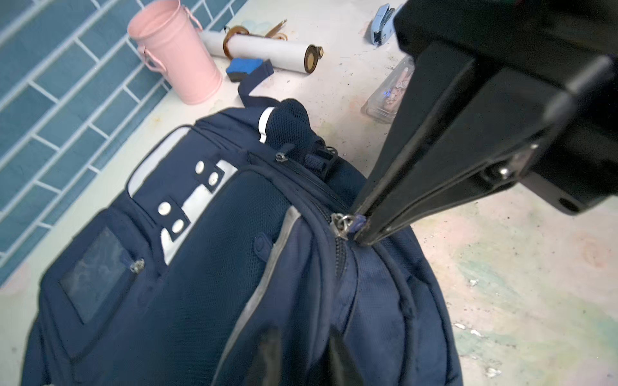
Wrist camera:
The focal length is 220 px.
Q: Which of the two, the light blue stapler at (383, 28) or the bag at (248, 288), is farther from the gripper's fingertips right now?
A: light blue stapler
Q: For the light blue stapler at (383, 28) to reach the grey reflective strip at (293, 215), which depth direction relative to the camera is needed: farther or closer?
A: closer
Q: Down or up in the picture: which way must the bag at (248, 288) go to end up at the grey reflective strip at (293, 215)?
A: up
